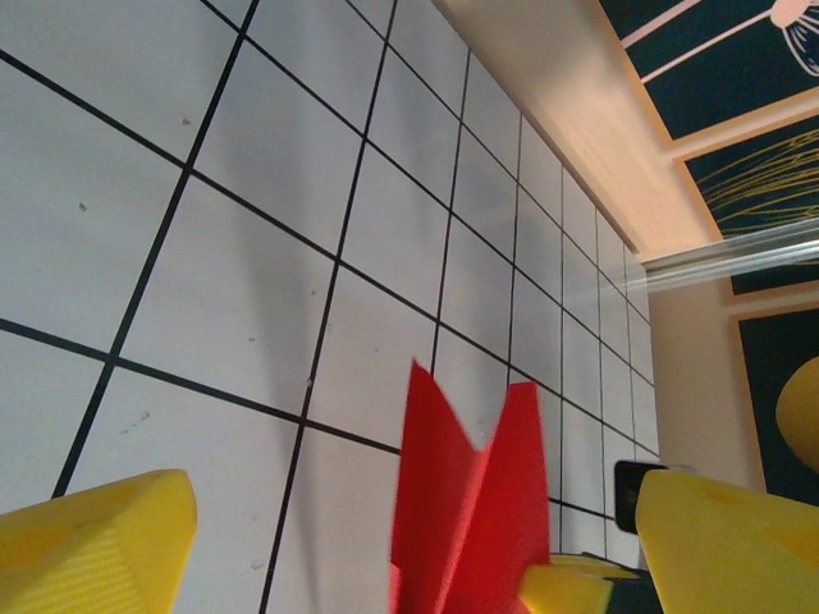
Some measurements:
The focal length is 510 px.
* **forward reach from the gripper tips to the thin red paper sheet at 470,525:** 10 cm
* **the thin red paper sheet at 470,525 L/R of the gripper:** right
